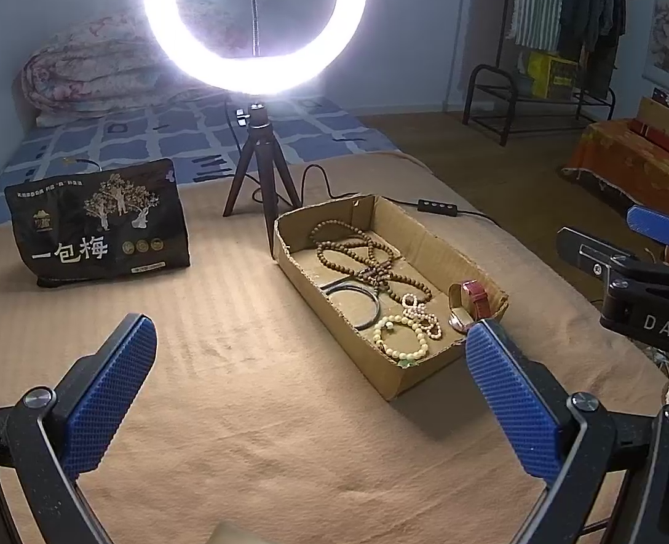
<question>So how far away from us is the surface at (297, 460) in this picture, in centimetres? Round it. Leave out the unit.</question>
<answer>30</answer>
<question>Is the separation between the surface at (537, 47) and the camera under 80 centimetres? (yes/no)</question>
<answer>no</answer>
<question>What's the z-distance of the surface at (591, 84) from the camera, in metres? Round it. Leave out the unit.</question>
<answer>1.88</answer>
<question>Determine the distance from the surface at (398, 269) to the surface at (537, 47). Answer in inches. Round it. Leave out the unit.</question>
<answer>78</answer>
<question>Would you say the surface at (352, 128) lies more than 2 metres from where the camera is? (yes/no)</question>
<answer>no</answer>
